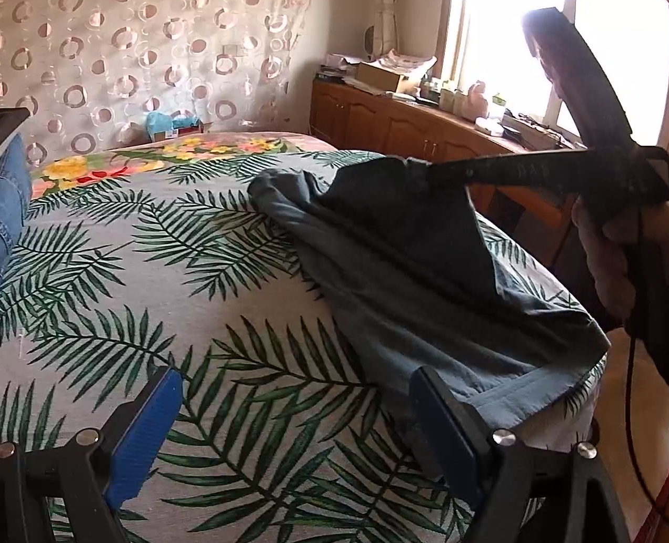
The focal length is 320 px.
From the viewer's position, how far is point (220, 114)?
1837mm

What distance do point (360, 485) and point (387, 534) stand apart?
0.098 ft

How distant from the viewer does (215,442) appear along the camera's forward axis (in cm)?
13.7

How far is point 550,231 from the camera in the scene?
1.141 metres

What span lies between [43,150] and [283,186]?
201.2 centimetres

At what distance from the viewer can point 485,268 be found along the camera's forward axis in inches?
9.16

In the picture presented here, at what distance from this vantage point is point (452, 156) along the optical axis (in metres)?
1.437

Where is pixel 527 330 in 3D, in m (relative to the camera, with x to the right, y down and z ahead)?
(0.154, 0.044, 0.222)

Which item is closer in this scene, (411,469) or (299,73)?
(411,469)

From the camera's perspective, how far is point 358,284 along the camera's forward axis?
236 mm

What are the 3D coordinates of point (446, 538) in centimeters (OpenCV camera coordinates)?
(6.1, 12.8, 11.3)

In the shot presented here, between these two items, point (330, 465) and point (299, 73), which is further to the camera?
point (299, 73)

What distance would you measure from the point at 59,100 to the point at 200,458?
2107mm

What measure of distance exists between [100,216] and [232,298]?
19.8 centimetres

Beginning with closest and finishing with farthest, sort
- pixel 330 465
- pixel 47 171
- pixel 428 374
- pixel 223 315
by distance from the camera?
pixel 428 374, pixel 330 465, pixel 223 315, pixel 47 171

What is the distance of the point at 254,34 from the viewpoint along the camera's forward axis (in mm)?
1610

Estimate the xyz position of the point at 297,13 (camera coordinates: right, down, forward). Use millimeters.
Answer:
(-176, -1722, 1656)

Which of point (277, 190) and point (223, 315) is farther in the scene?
point (277, 190)

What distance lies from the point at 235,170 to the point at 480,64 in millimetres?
1935

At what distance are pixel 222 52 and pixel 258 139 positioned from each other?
869 mm

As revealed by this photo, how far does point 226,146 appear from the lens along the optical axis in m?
1.210

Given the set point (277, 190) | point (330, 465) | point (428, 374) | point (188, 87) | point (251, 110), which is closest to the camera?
point (428, 374)

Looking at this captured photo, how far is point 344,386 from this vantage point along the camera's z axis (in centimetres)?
17.9
